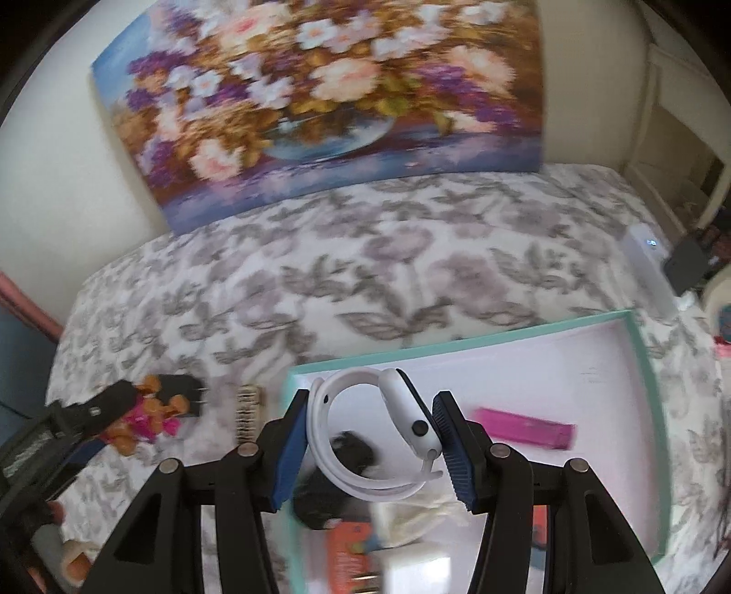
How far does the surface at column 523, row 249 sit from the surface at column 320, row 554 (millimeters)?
Roughly 325 millimeters
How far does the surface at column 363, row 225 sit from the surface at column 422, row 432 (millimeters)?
Roughly 257 millimeters
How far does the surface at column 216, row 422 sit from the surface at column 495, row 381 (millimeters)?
Roughly 246 millimeters
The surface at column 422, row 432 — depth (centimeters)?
Roughly 9 centimeters
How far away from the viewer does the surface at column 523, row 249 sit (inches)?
Roughly 10 inches
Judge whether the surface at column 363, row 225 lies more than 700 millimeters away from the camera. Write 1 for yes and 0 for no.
0
